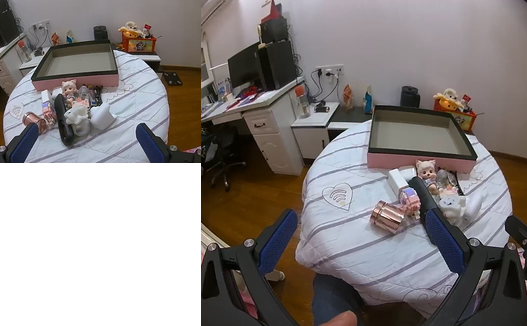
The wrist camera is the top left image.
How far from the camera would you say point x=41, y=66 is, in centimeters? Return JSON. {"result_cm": 40.9}
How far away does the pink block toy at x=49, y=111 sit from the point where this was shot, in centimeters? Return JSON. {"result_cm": 25.5}
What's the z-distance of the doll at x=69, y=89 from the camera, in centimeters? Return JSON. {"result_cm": 31.9}
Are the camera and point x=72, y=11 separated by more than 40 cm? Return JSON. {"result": true}
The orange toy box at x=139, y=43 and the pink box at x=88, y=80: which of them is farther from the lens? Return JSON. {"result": "orange toy box"}
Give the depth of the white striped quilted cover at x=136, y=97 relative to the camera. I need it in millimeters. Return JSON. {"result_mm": 322}
